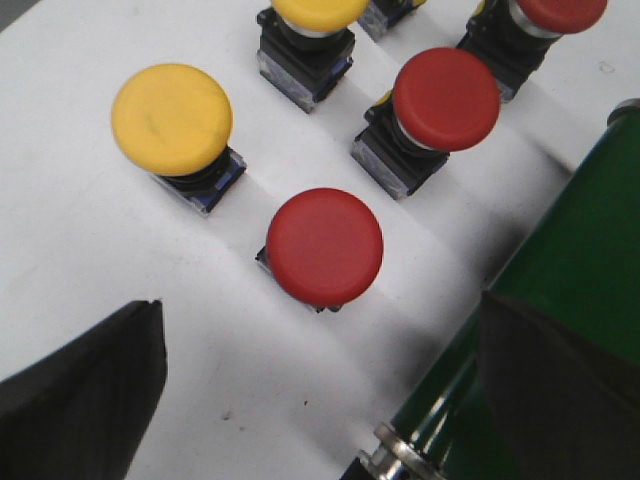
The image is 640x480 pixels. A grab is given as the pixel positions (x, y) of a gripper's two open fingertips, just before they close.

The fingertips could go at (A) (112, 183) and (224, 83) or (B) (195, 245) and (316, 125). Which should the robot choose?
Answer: A

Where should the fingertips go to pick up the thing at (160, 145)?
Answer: [[105, 177], [258, 117]]

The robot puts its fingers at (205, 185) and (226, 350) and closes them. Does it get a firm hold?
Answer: No

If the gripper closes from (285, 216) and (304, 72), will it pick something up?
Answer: No

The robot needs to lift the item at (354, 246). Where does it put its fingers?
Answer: [[255, 202], [378, 312]]

